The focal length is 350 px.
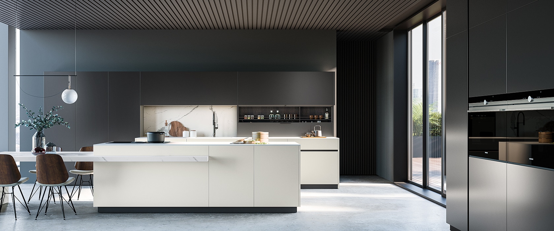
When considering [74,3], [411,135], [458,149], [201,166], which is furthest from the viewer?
[411,135]

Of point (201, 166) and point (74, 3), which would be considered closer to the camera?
point (201, 166)

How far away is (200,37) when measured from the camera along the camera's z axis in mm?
7086

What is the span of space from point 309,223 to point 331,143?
2.52m

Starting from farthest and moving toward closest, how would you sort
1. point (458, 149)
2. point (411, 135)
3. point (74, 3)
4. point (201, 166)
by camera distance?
point (411, 135) > point (74, 3) > point (201, 166) > point (458, 149)

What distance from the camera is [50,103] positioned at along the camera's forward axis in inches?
267

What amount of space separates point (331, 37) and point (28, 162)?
6575 millimetres

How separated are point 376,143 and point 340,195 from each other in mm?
2555

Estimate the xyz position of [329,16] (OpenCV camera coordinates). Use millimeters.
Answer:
(915, -1712, 6160)

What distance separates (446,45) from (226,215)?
336cm

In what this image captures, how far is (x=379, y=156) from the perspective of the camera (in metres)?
7.91

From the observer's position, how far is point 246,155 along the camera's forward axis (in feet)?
15.3

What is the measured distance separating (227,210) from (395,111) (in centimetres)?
388

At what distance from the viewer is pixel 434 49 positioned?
5.75 m

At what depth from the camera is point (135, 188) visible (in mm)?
4641

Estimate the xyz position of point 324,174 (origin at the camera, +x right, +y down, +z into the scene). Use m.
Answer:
(0.89, 1.09, 6.54)

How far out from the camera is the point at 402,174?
6.97 meters

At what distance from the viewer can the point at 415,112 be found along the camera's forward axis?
6555 millimetres

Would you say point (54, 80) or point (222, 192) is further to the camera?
point (54, 80)

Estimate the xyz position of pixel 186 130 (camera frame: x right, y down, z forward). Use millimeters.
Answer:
(-1845, 305, 7195)

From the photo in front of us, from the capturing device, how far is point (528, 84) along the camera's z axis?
2.83 m

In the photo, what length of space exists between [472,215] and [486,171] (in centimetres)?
51
